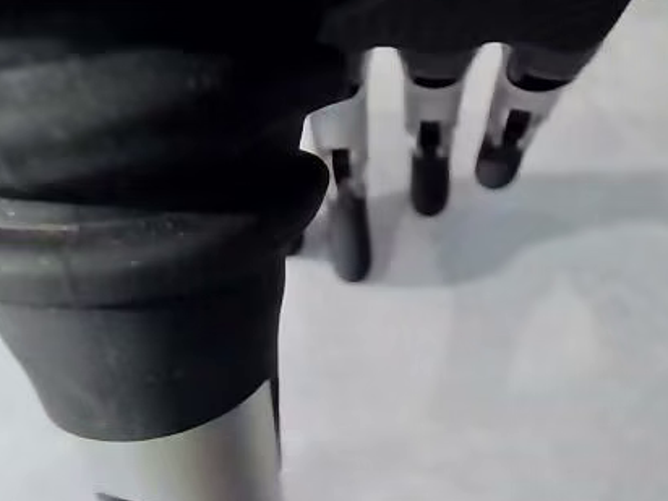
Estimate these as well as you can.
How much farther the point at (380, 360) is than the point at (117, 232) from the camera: 15.1 cm.
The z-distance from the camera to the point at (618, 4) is 7.5 cm.
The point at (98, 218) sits 5.0 cm from the camera.
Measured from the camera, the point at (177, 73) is 4.5 cm away.
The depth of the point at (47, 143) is 4.6 cm.
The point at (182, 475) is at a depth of 6.5 cm.
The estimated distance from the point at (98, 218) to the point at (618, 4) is 8.2 cm.
